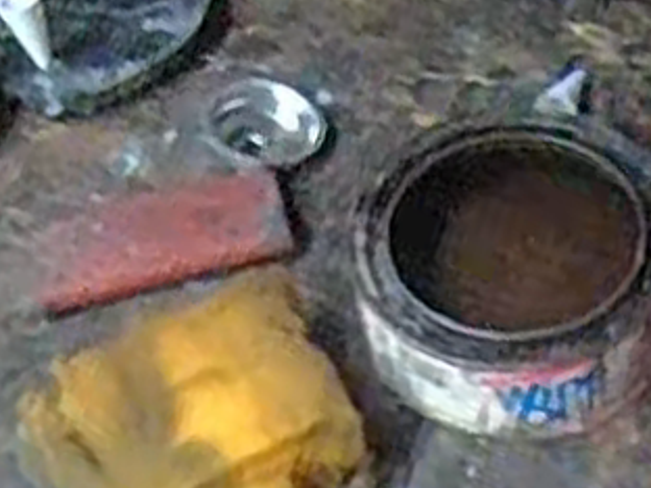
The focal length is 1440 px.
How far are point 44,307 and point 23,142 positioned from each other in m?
0.089

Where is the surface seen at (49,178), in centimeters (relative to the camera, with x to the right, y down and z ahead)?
(-10.7, -2.6, 56.7)

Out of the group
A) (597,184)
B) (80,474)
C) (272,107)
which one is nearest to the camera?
(80,474)

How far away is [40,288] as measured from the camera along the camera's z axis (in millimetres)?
519

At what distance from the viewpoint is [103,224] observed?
1.733 feet

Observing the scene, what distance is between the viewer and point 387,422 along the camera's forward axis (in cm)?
47.4

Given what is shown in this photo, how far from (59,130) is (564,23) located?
209 millimetres

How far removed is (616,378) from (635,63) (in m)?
0.171

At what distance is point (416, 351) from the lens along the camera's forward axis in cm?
44.5

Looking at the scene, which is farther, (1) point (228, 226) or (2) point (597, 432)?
(1) point (228, 226)

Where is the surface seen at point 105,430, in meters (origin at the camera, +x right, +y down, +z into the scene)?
(-0.065, 0.055, 0.436)

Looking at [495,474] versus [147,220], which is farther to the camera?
[147,220]

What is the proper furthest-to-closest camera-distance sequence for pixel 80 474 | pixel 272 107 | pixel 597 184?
1. pixel 272 107
2. pixel 597 184
3. pixel 80 474

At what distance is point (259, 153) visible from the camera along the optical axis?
1.800 feet

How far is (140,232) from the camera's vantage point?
521 mm

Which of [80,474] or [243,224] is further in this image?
[243,224]

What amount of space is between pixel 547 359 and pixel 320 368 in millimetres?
69

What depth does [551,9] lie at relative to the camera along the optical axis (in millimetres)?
590

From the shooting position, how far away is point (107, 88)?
571 mm

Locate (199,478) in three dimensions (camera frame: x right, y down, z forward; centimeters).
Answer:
(-3.6, 6.6, 41.8)

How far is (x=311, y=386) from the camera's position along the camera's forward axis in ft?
1.431

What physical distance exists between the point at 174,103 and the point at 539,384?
0.702ft

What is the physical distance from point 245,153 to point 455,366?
0.148 m
